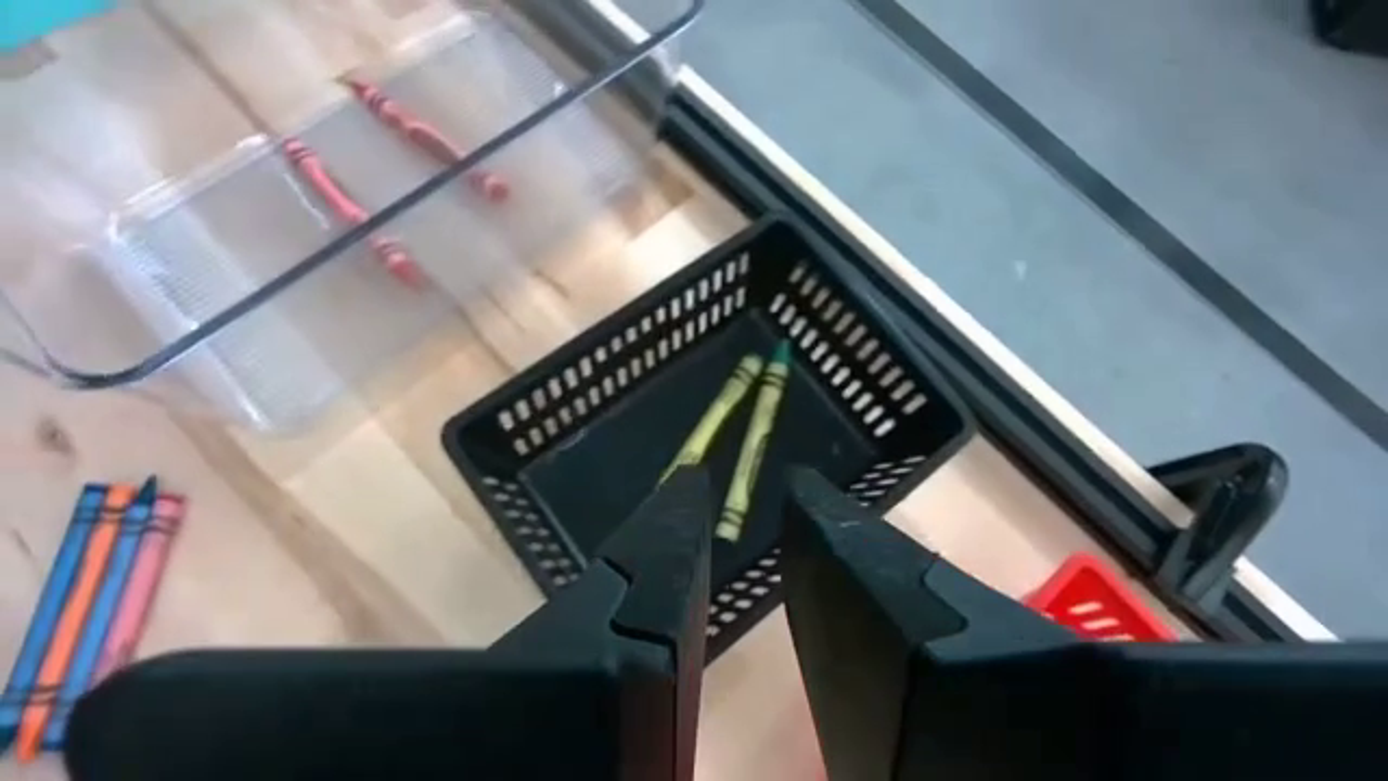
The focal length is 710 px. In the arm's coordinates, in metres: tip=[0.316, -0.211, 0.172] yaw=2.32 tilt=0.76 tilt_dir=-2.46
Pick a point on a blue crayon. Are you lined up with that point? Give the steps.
Blue crayon: at (94, 495)
Going straight down, the gripper lands at: (688, 613)
Gap right in the picture ≈ -0.221 m
Gap up in the picture ≈ 0.038 m
Picture right, in the arm's axes = (cos(yaw), sin(yaw)) = (cos(2.32), sin(2.32)) = (-0.681, 0.732)
Picture up, in the arm's axes = (-sin(yaw), cos(yaw)) = (-0.732, -0.681)
Move = gap right · picture right + gap up · picture up = -0.221 · (-0.681, 0.732) + 0.038 · (-0.732, -0.681) = (0.123, -0.188) m
Goal = tip + move = (0.316, -0.211) + (0.123, -0.188) = (0.439, -0.399) m
Length of the move = √(0.123² + (-0.188)²) = 0.225 m
Lined up (within 0.02 m)? 0.225 ≥ 0.02, so no
